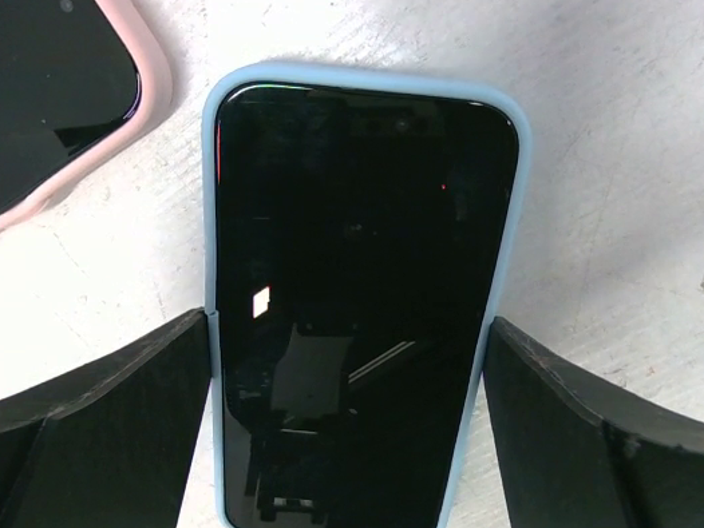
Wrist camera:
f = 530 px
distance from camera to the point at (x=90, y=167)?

13.6 cm

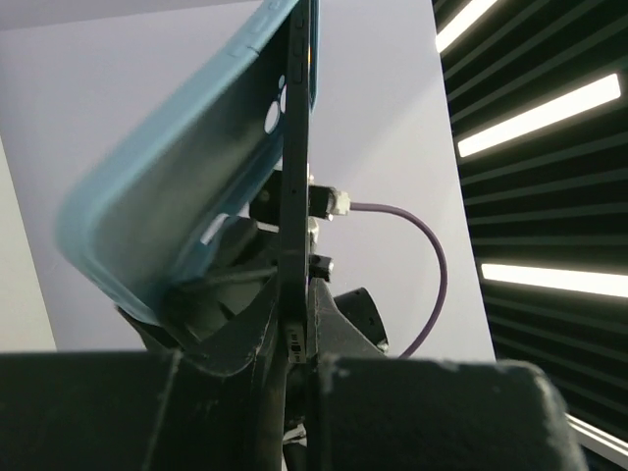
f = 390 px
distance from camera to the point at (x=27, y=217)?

71.5 cm

